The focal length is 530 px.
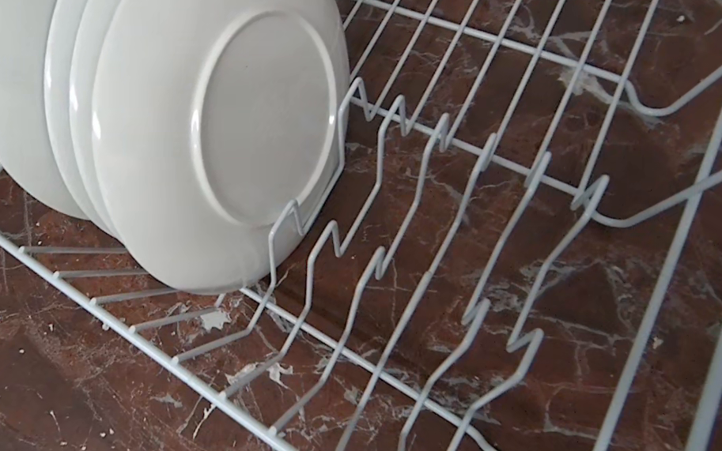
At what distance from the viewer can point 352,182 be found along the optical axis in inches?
15.23

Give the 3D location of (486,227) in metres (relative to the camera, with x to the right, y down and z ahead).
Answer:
(0.074, 0.000, 0.380)

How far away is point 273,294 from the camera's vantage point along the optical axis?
0.36 m

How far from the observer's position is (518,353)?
355mm

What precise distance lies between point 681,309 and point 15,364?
0.41 metres

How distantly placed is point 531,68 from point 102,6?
0.30 metres

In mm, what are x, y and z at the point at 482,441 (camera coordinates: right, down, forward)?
(60, 109, 332)

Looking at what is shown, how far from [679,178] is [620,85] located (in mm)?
66

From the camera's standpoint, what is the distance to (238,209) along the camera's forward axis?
0.28 metres

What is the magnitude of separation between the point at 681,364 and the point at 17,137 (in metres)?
0.37

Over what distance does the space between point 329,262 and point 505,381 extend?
0.381ft

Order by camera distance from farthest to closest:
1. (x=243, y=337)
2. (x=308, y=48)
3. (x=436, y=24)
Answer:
1. (x=436, y=24)
2. (x=243, y=337)
3. (x=308, y=48)

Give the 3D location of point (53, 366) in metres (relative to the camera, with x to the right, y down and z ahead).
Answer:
(-0.210, 0.093, 0.334)

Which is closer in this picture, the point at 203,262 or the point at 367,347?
the point at 203,262

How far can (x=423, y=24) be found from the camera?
0.43m

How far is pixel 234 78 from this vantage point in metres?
0.26

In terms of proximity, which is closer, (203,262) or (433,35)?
(203,262)

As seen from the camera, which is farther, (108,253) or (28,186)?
(108,253)

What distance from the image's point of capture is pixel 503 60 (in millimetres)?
423

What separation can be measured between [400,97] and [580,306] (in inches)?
6.38

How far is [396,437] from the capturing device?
0.34 meters

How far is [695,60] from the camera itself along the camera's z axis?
426mm

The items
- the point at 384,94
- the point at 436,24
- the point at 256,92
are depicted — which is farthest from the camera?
the point at 436,24
